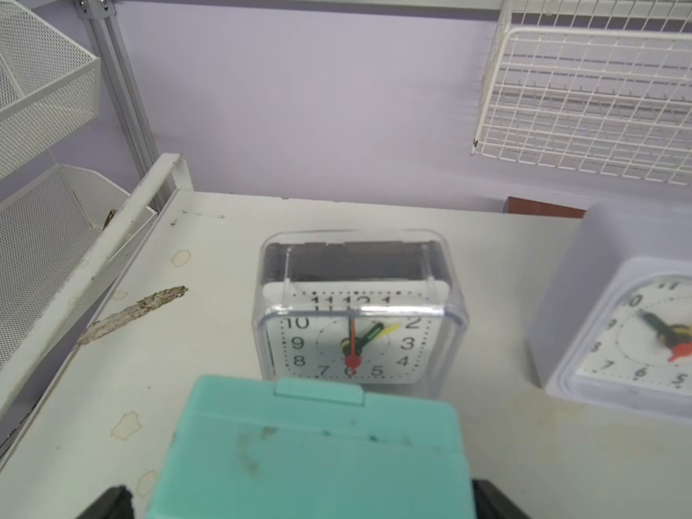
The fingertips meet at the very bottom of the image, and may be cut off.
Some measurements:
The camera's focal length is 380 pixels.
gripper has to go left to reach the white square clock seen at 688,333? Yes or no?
no
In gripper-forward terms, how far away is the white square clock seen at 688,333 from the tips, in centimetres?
3 cm
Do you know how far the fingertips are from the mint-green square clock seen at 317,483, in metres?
0.03 m
